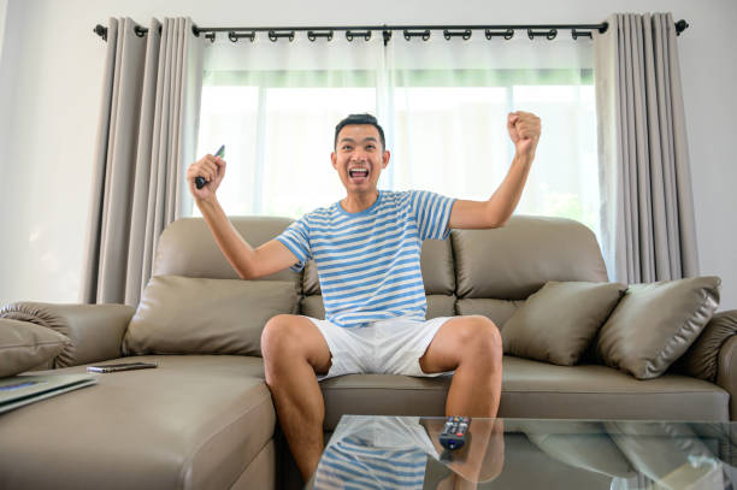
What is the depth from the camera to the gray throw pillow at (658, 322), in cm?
131.2
